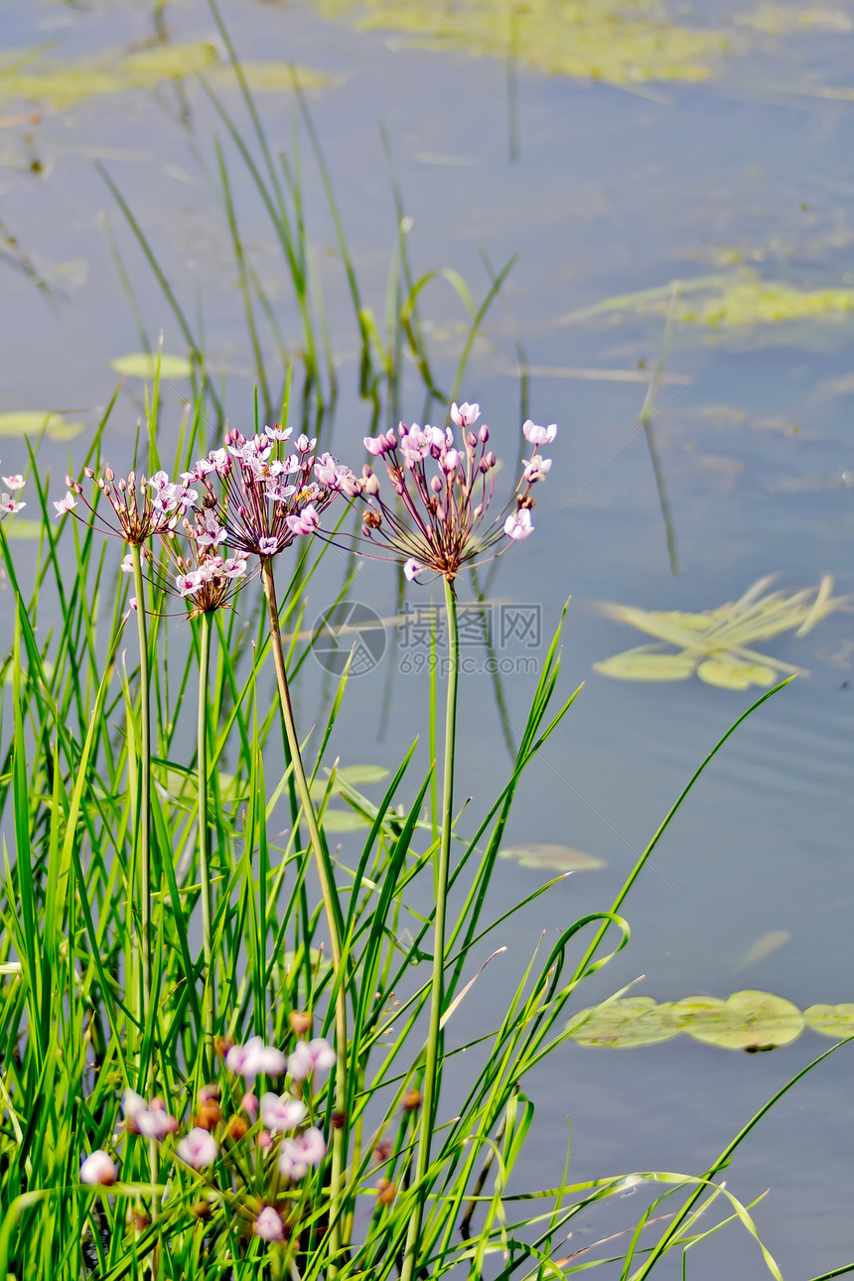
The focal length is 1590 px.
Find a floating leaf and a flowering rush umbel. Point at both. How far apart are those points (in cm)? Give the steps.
Floating leaf: pixel (740, 1020), depth ≈ 107.3 cm
Flowering rush umbel: pixel (445, 494), depth ≈ 71.6 cm
Difference across the image ≈ 38.0 cm
Depth difference = 107.3 − 71.6 = 35.7 cm
Total distance = √(difference across the image² + depth difference²) = √(38.0² + 35.7²) = 52.1 cm
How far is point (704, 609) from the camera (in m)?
1.506
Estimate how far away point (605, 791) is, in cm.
128.6
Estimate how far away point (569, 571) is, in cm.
154.3
